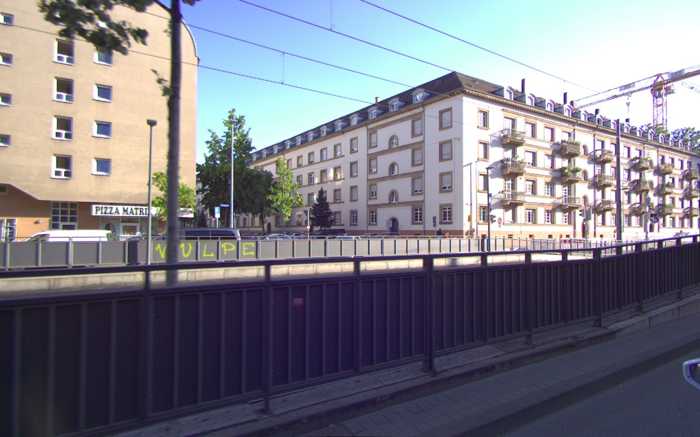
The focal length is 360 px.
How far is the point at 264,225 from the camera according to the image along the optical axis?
69637 mm

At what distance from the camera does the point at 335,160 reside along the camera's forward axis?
52.0m

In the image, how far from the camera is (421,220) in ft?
129

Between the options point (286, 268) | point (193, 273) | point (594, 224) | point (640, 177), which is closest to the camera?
point (193, 273)

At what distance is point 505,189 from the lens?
39.3 m

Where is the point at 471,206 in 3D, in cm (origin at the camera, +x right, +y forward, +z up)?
(1202, 3626, 144)

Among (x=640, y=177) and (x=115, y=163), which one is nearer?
(x=115, y=163)

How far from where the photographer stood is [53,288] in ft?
28.0

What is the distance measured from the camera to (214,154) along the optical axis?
39.3m

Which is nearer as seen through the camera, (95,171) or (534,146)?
(95,171)

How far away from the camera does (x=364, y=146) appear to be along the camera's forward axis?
46706mm

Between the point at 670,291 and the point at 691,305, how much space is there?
13.8 inches

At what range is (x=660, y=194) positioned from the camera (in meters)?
58.5

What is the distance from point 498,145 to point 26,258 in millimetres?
38734

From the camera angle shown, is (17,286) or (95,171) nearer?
(17,286)

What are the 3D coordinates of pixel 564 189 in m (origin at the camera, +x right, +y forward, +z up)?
(26.52, 44.98, 3.77)

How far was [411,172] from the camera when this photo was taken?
4048 cm

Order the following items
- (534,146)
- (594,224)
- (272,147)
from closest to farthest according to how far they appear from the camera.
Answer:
(534,146)
(594,224)
(272,147)

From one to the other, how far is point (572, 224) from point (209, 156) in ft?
145

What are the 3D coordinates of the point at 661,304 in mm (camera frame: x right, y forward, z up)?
(4558, 5302, -1188)

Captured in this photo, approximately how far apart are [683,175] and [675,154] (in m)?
4.34

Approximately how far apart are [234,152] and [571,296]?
3777 cm

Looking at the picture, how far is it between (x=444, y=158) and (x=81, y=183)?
104 ft
